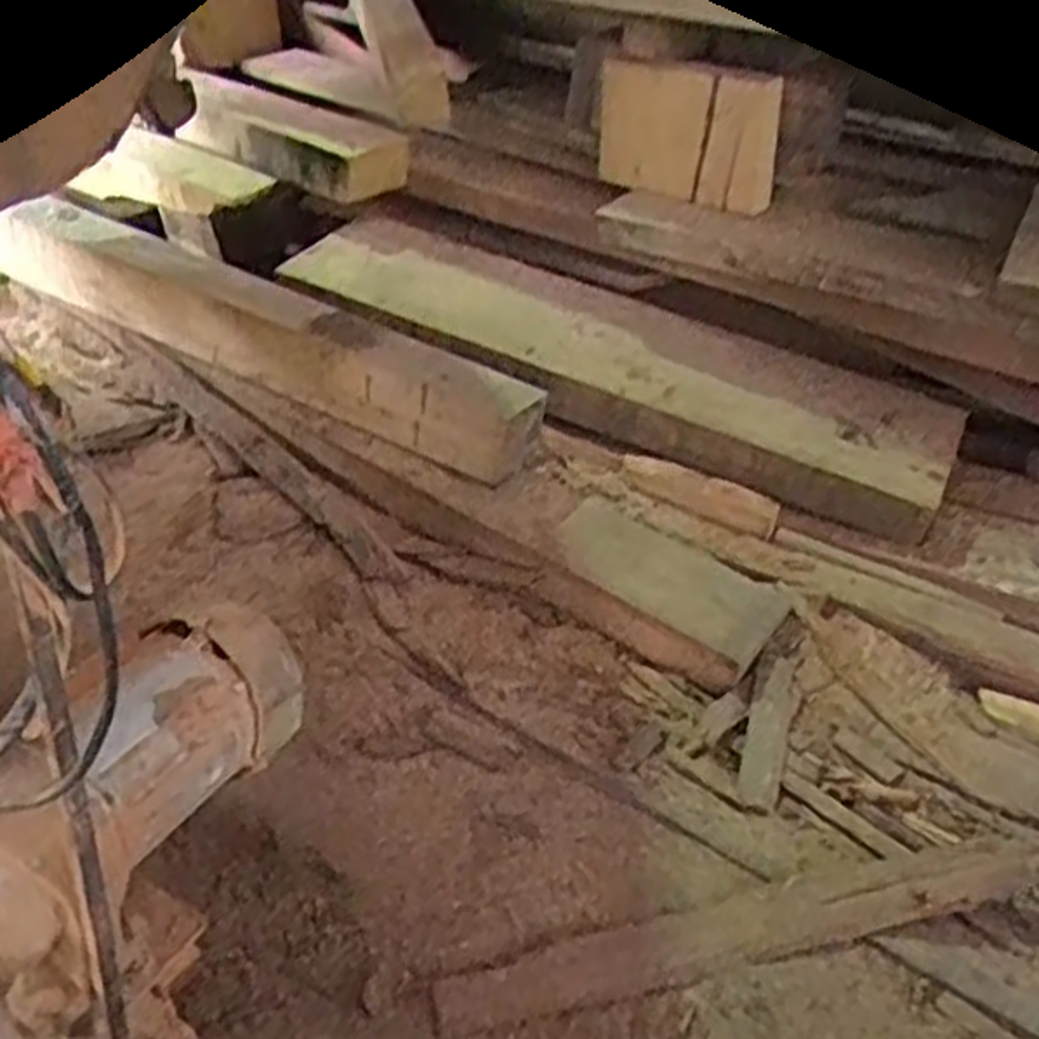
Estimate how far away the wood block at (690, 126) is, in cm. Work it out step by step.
Edge pixels: (599, 135), (779, 135)
Real span: about 28.3 cm
Span in the image = 779 - 599 = 180 px
Focal length: about 1080 px
Distance = focal length * real span / span in the image = 1080 * 28.3 / 180 = 169.8 cm
